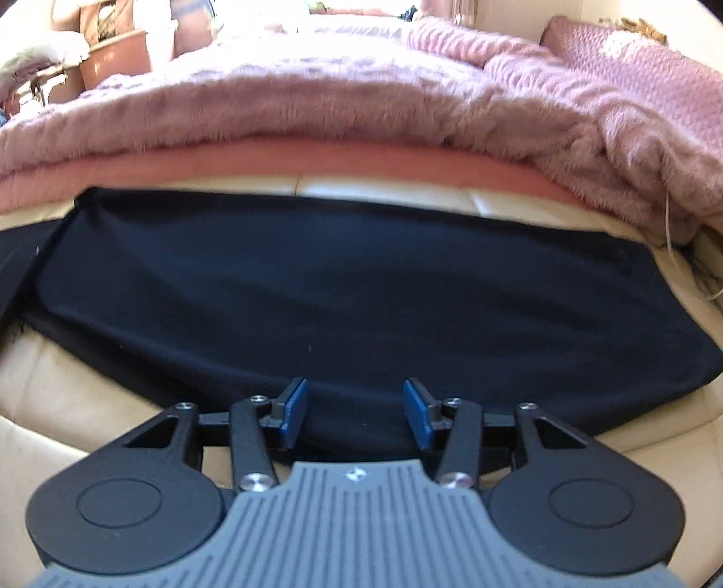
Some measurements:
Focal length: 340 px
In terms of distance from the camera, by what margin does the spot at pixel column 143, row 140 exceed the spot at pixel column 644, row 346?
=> about 174 millimeters
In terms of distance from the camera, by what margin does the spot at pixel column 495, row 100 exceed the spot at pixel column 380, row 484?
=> about 321 millimeters
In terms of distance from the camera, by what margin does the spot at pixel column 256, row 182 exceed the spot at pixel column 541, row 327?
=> about 150 millimeters
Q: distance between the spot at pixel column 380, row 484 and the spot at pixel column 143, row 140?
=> about 521 millimeters
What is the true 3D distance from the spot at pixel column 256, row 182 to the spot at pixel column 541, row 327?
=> about 324 millimeters
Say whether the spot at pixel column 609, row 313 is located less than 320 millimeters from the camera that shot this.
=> yes
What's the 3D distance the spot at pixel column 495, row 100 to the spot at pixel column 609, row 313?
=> about 328 millimeters
